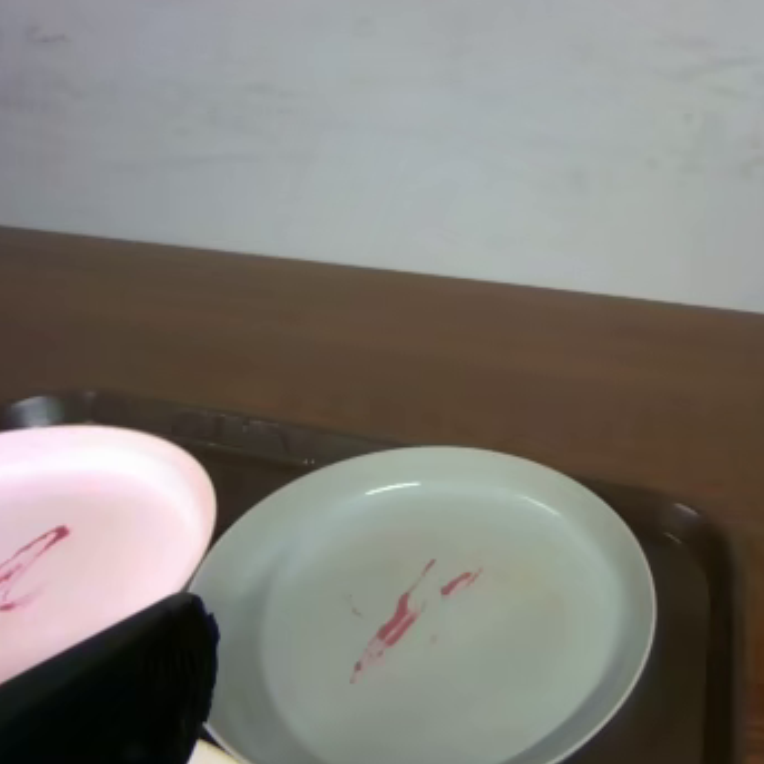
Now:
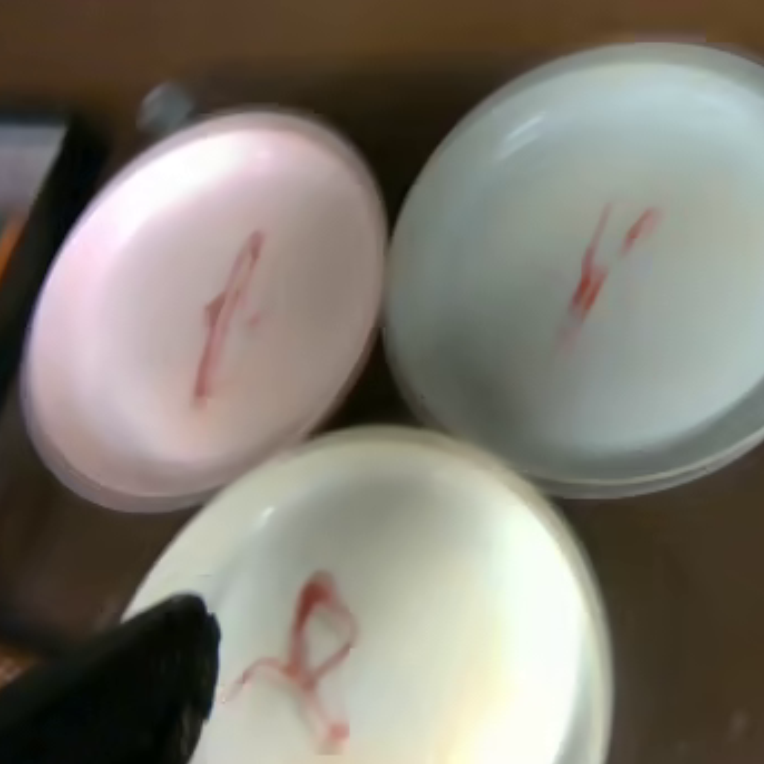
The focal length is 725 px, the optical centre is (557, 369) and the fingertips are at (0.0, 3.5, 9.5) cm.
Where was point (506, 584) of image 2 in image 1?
out of view
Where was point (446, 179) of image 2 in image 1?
[282, 510]
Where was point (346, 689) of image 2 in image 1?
out of view
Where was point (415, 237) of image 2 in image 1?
[234, 551]
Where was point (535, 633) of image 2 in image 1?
out of view
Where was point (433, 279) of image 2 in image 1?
[238, 596]
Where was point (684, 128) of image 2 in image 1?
[508, 517]
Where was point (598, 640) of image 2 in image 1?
out of view
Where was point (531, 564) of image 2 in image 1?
out of view
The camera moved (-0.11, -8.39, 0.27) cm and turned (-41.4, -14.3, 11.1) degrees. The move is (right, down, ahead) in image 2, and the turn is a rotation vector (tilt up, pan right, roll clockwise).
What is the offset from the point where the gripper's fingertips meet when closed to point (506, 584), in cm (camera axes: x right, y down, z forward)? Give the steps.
Same point in image 1: out of view, so can't triangulate
Depth ≈ 26.1 cm
Right of the camera = (x − centre x) × depth ÷ focal length = (506 − 557) × 26.1 ÷ 725 = -1.8 cm
Down from the camera = (y − centre y) × depth ÷ focal length = (584 − 369) × 26.1 ÷ 725 = 7.7 cm
Offset = (right, down, depth) − fingertips = (-1.8, 7.7, 26.1) − (0.0, 3.5, 9.5) = (-1.8, 4.2, 16.6) cm
Would the fingertips close on that exact spot? no
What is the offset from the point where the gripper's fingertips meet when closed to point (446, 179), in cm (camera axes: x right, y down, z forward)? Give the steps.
Same point in image 1: (282, 510)
Lens distortion: small
With the camera's turn undone = (282, 510) rotated by (41.4, 14.3, -11.1) degrees = (441, -8)
Parallax in y = -8 − 179 = -187 px
Pixels from centre = -8 − 369 = -377 px
Depth = (focal length × move down − pixels from centre × move ahead) ÷ parallax = (725 × (-8.39) − (-377) × 0.27) ÷ (-187) = (-6082.75 − (-101.79)) ÷ (-187) = -5980.96 ÷ (-187) = 32.0 cm
Right of the camera = (x − centre x) × depth ÷ focal length = (446 − 557) × 32.0 ÷ 725 = -4.9 cm
Down from the camera = (y − centre y) × depth ÷ focal length = (179 − 369) × 32.0 ÷ 725 = -8.4 cm
Offset = (right, down, depth) − fingertips = (-4.9, -8.4, 32.0) − (0.0, 3.5, 9.5) = (-4.9, -11.9, 22.5) cm
Would the fingertips close on that exact spot? no
